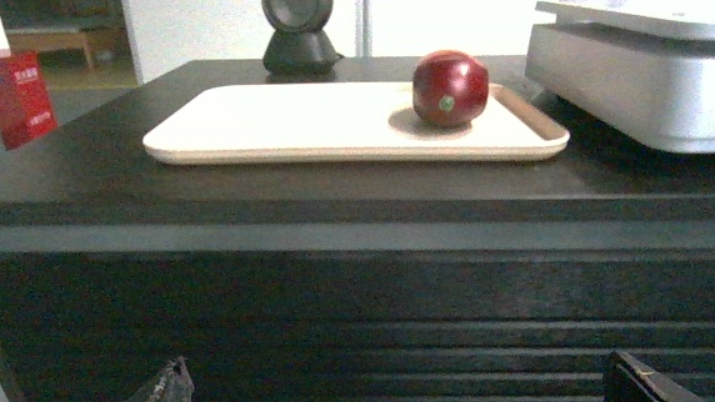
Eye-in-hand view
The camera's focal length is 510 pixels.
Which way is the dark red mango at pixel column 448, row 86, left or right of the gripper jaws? right
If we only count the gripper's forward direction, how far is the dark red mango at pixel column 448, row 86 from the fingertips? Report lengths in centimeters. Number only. 32.4
